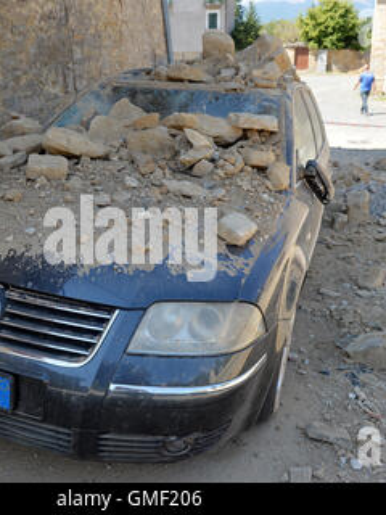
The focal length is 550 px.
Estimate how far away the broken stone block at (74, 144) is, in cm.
321.3
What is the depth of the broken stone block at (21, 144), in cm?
341.4
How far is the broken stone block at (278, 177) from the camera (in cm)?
306.7
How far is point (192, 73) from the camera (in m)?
3.918
